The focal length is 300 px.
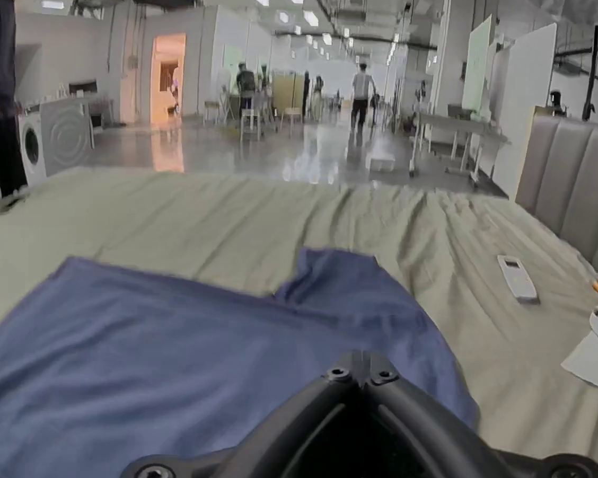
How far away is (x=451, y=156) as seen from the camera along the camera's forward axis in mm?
4088

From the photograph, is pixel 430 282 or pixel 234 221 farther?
pixel 234 221

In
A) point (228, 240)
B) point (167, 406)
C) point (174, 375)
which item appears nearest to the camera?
point (167, 406)

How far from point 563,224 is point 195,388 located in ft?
2.985

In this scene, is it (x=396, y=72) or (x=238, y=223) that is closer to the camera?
(x=238, y=223)

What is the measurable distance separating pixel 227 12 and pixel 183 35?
1192 millimetres

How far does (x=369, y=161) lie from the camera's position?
3.189 m

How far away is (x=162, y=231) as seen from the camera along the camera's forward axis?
0.637 metres

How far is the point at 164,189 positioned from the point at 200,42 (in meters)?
7.008

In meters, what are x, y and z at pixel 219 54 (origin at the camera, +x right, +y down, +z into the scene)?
(-2.090, -4.255, 6.192)

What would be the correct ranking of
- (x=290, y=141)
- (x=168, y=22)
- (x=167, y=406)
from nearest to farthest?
(x=167, y=406)
(x=290, y=141)
(x=168, y=22)

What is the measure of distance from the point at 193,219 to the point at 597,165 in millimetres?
1005

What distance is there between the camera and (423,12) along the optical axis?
5.329m

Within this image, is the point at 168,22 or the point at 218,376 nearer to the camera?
the point at 218,376

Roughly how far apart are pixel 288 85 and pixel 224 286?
6.809 m

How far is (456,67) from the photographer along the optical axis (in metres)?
4.469

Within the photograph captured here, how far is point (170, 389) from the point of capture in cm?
29.8

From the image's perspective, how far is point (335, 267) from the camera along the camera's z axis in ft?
1.618

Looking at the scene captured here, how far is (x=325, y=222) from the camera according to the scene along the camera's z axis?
2.299ft

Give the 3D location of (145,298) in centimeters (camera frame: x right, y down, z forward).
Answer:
(-24.0, 9.1, 43.1)

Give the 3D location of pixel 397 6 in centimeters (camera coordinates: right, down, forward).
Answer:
(213.0, -575.6, 566.2)

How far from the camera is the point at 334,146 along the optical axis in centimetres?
445.4

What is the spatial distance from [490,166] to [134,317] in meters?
3.756
